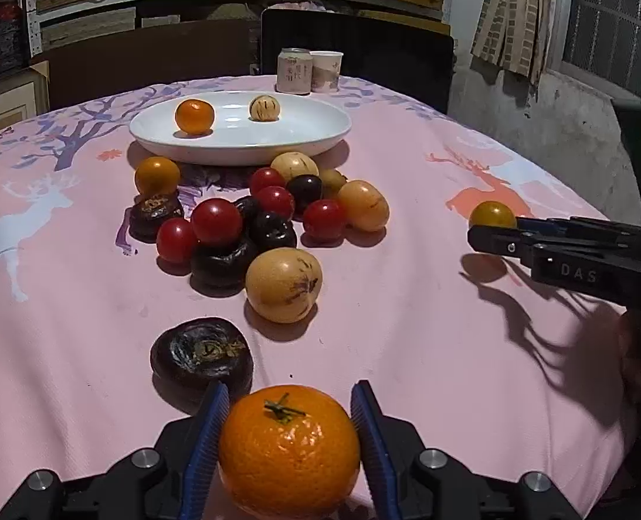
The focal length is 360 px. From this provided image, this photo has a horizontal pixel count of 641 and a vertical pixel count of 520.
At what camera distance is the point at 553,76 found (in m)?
1.207

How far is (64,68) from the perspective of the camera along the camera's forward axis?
39.39 inches

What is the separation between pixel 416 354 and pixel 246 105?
0.440 metres

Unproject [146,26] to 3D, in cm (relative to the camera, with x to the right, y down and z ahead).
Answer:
(-66.6, -98.5, 112.3)

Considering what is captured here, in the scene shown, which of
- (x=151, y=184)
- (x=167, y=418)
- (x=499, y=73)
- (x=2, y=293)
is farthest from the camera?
(x=499, y=73)

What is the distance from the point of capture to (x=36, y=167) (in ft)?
1.121

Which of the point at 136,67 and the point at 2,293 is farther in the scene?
the point at 136,67

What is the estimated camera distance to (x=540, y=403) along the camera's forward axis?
162mm

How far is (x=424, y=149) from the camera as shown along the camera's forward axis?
0.450 meters

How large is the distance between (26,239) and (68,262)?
63 mm

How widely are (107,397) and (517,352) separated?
0.747 feet

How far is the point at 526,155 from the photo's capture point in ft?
4.851

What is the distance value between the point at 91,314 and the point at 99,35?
1.483m

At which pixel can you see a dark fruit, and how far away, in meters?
[201, 356], 0.147 meters

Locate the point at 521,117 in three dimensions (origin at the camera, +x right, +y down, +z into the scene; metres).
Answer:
(0.966, -0.703, 1.440)

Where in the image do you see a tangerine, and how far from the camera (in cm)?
(289,452), 8.5 cm

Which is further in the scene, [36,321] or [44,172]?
[44,172]

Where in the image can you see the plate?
(323,136)

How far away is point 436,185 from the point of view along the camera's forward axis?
36.5 centimetres

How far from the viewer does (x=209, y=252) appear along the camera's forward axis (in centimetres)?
20.2
